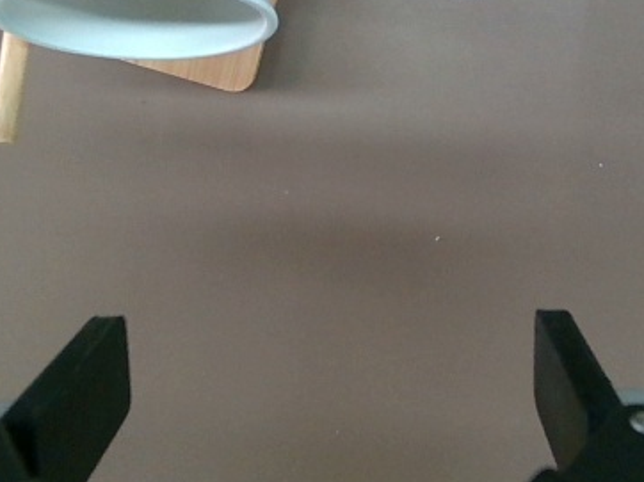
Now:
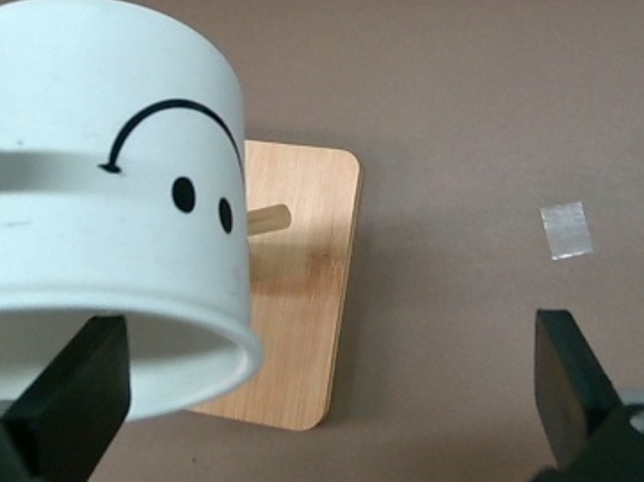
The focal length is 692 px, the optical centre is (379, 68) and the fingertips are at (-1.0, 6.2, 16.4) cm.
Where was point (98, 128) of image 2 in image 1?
out of view
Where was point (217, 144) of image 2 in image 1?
out of view
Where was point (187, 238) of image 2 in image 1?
out of view
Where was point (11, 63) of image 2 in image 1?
out of view
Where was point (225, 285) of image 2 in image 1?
out of view
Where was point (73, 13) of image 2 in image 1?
out of view
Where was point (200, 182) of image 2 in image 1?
out of view
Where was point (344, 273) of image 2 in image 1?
out of view
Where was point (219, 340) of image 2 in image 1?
[257, 16]
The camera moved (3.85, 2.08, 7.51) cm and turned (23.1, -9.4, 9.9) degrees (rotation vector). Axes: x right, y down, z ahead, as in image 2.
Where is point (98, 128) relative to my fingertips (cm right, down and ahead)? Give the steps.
Same point in image 1: out of view, so can't triangulate
Depth by eye ≈ 15.4 cm
Right of the camera = (x - centre x) × depth / focal length = (98 - 379) × 15.4 / 692 = -6.3 cm
Down from the camera = (y - centre y) × depth / focal length = (128 - 68) × 15.4 / 692 = 1.3 cm
From the fingertips = (right, down, depth) - fingertips = (-6.3, 1.3, 15.4) - (-1.0, 6.2, 16.4) = (-5.3, -4.9, -1.0) cm
Would closing now pinch that exact spot? no
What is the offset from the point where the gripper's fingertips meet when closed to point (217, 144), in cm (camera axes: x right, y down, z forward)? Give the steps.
Same point in image 1: out of view, so can't triangulate
Depth by eye ≈ 17.8 cm
Right of the camera = (x - centre x) × depth / focal length = (217 - 379) × 17.8 / 692 = -4.2 cm
Down from the camera = (y - centre y) × depth / focal length = (144 - 68) × 17.8 / 692 = 2.0 cm
From the fingertips = (right, down, depth) - fingertips = (-4.2, 2.0, 17.8) - (-1.0, 6.2, 16.4) = (-3.2, -4.2, 1.4) cm
Would closing now pinch that exact spot? no
